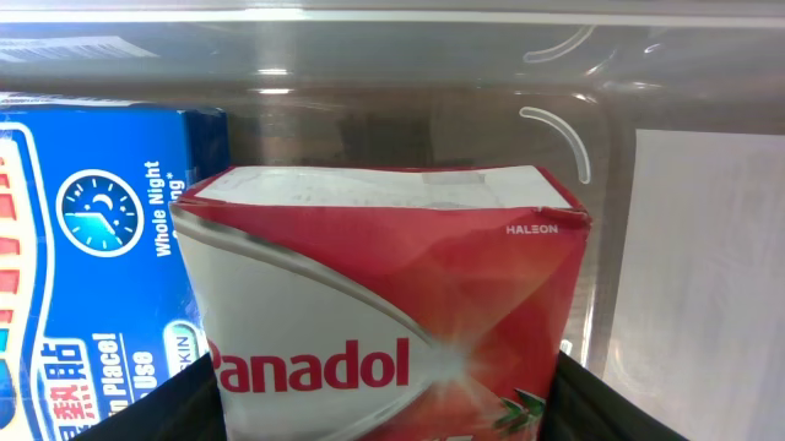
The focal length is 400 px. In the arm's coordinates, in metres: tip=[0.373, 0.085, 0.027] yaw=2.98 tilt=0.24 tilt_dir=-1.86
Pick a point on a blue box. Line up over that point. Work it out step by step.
Blue box: at (102, 158)
Spot straight below the gripper: (388, 364)
Gap right in the picture ~ -0.065 m
Gap up in the picture ~ 0.048 m
Picture right, in the arm's axes = (cos(yaw), sin(yaw)) = (cos(2.98), sin(2.98)) = (-0.987, 0.161)
Picture up, in the arm's axes = (-sin(yaw), cos(yaw)) = (-0.161, -0.987)
Move = gap right * picture right + gap up * picture up = -0.065 * (-0.987, 0.161) + 0.048 * (-0.161, -0.987) = (0.056, -0.058) m
Target = tip + move = (0.373, 0.085) + (0.056, -0.058) = (0.429, 0.027) m
Length of the move = sqrt(0.056**2 + (-0.058)**2) = 0.081 m
Lined up before moving (within 0.02 m)? 0.081 >= 0.02, so no
